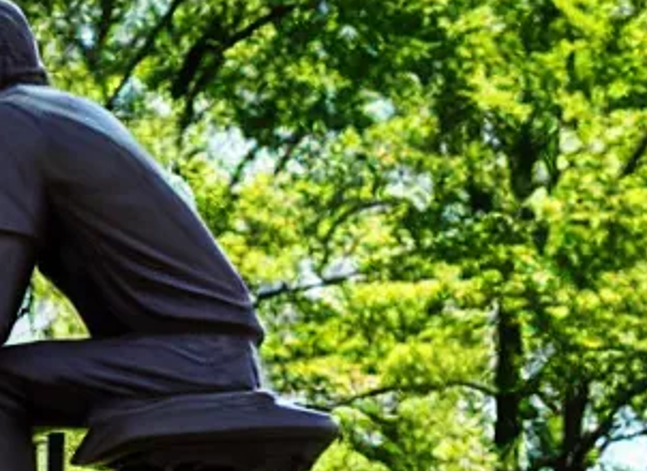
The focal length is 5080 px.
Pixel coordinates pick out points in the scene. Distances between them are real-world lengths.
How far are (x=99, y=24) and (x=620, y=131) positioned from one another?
4.74 meters

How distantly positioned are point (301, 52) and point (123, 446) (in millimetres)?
26664

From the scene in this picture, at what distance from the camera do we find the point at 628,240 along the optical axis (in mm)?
36686

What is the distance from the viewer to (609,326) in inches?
1412

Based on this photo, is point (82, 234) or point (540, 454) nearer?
point (82, 234)

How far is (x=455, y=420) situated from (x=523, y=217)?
2037mm

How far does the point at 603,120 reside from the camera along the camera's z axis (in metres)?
37.8

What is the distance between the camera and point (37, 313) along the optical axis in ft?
127

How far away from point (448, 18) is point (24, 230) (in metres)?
26.1

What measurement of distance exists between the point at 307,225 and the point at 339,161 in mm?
1504

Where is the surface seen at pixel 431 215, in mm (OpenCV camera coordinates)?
(819, -154, 38503)

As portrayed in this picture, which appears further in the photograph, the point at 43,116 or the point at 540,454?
the point at 540,454

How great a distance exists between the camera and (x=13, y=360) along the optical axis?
13061 mm

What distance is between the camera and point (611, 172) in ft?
122

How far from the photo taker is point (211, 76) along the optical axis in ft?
130

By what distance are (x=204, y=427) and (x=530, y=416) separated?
25.0 m

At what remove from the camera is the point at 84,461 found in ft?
44.4

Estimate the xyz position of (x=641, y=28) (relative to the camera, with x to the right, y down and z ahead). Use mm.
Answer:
(2440, -1585, 38990)

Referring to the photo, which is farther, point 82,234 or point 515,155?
point 515,155

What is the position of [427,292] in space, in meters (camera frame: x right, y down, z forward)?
(0.74, 0.41, 36.38)

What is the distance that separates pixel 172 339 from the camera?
13508mm
